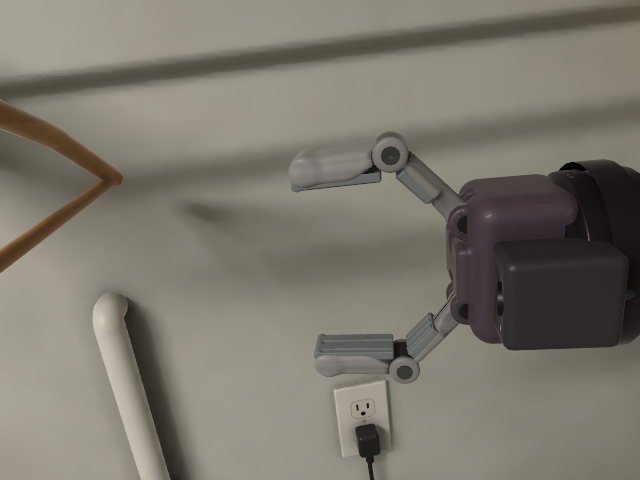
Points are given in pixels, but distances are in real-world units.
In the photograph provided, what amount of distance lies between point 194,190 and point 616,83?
19.89 inches

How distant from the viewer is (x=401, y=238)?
600mm

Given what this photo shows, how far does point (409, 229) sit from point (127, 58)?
364 millimetres

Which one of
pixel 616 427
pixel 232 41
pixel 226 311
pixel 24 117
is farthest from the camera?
pixel 616 427

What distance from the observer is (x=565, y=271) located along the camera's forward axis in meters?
0.147

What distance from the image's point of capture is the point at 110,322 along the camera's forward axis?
1.768 feet

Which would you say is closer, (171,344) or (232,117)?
(232,117)

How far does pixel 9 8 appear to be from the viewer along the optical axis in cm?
46.8

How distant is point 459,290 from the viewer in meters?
0.181

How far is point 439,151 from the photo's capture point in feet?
1.874

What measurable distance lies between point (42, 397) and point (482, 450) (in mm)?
609

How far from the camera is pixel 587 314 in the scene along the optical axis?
0.496 feet

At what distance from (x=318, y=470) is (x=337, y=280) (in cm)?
29.4

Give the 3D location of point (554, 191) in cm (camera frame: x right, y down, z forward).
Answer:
(8.1, -1.7, 16.8)

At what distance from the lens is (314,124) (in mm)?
542

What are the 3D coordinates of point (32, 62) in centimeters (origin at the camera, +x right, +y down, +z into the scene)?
(-28.5, -17.6, 48.5)

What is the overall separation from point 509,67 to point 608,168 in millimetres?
433

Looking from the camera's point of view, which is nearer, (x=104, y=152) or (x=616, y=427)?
(x=104, y=152)

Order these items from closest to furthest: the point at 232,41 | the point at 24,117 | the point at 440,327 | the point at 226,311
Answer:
the point at 440,327 → the point at 24,117 → the point at 232,41 → the point at 226,311

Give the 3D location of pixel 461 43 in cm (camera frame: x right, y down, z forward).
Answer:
(15.5, -21.5, 53.5)

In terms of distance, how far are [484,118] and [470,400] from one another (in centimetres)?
39.1

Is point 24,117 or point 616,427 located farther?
point 616,427

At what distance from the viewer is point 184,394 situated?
62.9 centimetres
